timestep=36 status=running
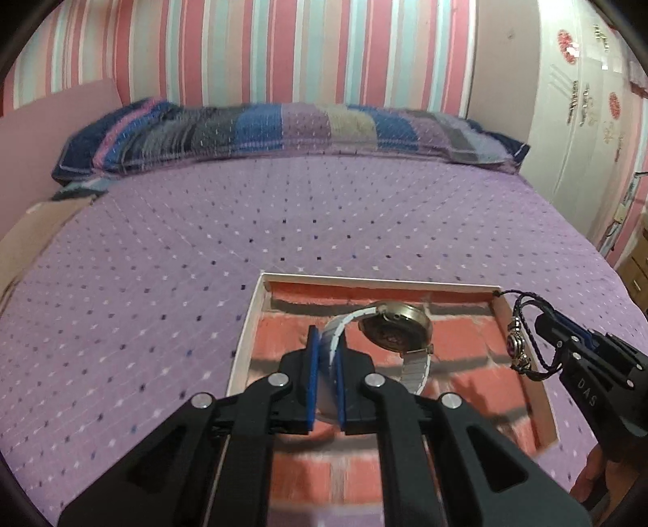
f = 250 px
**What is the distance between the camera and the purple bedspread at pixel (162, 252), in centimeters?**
36.6 centimetres.

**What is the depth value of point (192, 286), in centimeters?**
31.2 centimetres.

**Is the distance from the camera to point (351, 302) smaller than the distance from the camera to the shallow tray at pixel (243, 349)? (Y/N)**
N.

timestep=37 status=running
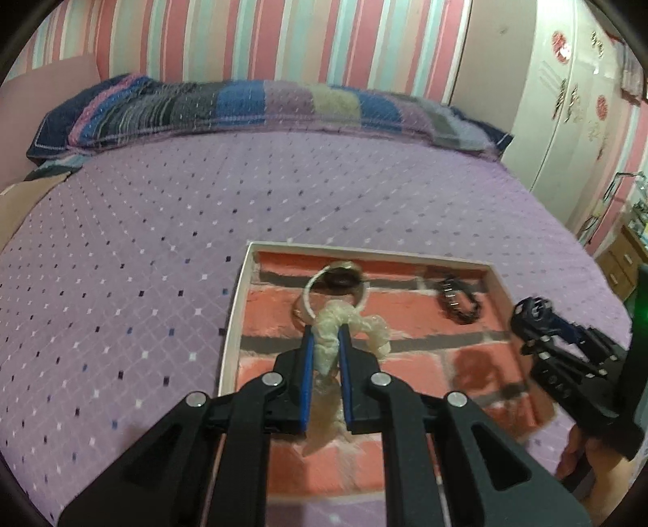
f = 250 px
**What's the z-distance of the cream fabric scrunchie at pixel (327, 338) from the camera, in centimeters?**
11.0 centimetres.

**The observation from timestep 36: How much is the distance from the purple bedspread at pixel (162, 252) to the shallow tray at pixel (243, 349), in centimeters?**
27.1 centimetres.

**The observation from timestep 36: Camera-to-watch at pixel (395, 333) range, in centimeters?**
12.6 centimetres.

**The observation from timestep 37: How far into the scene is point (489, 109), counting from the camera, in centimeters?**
93.5 centimetres.

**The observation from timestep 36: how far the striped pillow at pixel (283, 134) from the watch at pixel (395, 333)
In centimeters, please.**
79.1 centimetres.

